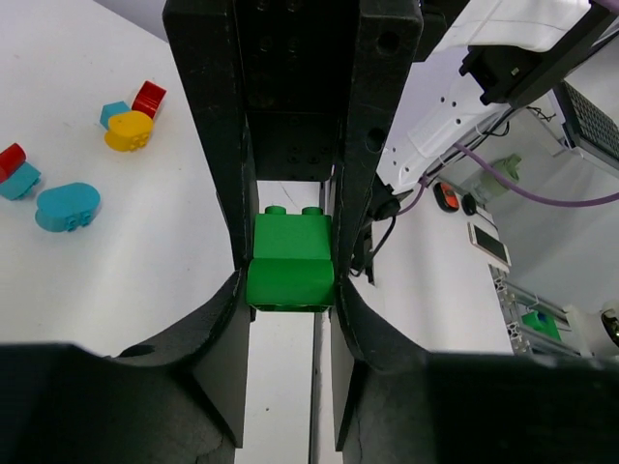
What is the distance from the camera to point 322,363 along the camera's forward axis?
1.726ft

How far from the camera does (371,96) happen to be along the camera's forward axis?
0.432 feet

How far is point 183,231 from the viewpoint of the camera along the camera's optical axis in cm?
51.2

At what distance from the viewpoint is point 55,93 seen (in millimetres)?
509

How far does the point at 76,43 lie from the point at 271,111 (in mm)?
582

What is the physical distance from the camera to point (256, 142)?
0.582 ft

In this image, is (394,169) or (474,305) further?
(474,305)

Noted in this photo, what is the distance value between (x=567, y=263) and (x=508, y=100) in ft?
3.568

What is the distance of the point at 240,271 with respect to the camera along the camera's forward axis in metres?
0.145

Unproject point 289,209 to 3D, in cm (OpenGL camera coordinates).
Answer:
(-3.2, 4.3, -64.9)

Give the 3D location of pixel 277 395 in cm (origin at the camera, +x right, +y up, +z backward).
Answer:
(-3.9, -20.1, -46.8)

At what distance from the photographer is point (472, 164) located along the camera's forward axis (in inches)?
41.16

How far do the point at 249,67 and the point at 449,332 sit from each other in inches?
27.80

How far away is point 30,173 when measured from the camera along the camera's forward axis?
15.91 inches

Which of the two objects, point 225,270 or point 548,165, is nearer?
point 225,270

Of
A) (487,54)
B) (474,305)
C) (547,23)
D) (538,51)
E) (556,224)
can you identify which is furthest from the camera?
(556,224)

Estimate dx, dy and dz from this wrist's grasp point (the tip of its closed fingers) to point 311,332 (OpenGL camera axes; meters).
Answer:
(0.011, -0.123, -0.397)

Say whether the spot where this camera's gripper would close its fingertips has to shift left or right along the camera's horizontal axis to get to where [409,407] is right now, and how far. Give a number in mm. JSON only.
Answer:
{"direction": "right", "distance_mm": 19}

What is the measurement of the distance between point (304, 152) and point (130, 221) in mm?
369

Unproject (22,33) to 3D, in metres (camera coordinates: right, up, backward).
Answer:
(-0.402, 0.283, -0.528)

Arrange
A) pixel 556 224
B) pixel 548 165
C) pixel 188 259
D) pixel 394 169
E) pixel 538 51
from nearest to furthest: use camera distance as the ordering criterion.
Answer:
pixel 538 51
pixel 188 259
pixel 394 169
pixel 548 165
pixel 556 224

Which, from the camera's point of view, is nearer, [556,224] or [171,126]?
[171,126]

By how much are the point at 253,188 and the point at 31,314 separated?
34.0cm

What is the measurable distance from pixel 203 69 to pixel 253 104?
3.5 cm

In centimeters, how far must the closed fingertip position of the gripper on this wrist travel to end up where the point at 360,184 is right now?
4.5

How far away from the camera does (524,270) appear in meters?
1.349

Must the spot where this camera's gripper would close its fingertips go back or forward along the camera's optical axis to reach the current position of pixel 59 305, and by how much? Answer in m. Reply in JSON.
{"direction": "forward", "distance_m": 0.236}
